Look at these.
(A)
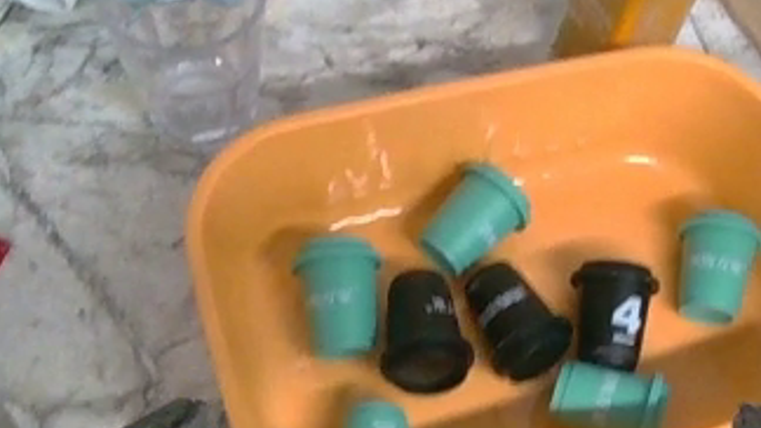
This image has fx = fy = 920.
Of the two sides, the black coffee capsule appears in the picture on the right.
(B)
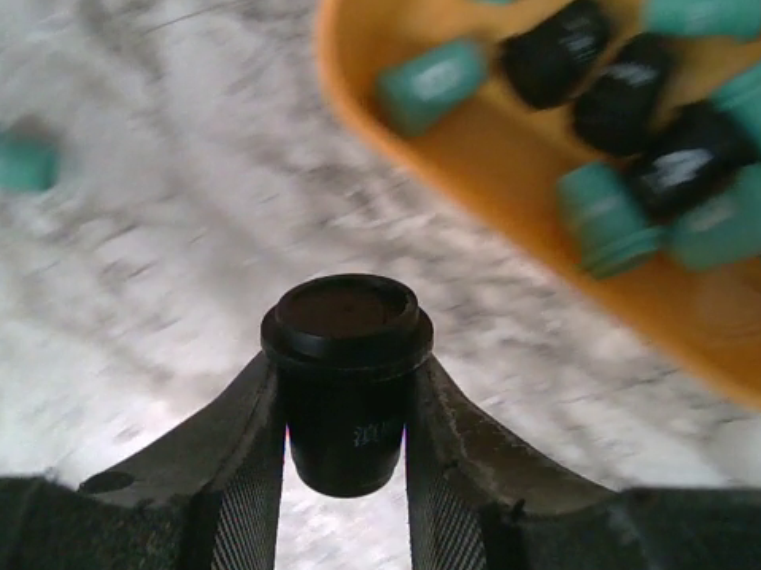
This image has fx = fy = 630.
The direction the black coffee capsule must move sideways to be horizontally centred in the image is left.
